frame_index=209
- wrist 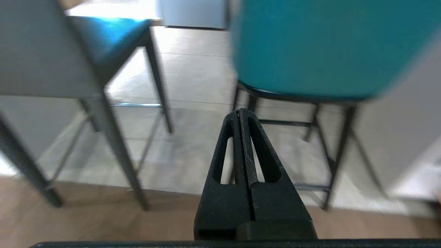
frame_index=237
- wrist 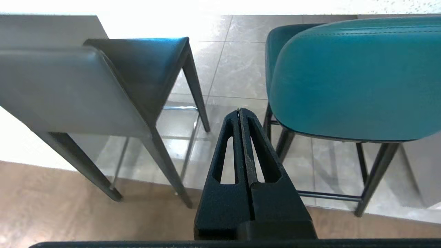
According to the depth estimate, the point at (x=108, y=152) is 1178 millimetres from the camera.
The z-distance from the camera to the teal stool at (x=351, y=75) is 319 millimetres.
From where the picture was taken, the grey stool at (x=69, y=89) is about 442 millimetres away.
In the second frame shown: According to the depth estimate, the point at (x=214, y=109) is 1281 millimetres from the camera.
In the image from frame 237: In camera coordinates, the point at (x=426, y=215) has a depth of 845 millimetres.
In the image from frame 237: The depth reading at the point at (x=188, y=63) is 820 millimetres.
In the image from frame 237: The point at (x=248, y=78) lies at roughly 1402 millimetres from the camera.
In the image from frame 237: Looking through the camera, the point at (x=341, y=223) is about 861 millimetres away.
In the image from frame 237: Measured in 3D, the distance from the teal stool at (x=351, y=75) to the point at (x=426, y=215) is 901 millimetres.
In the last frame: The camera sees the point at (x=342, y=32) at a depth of 268 millimetres.
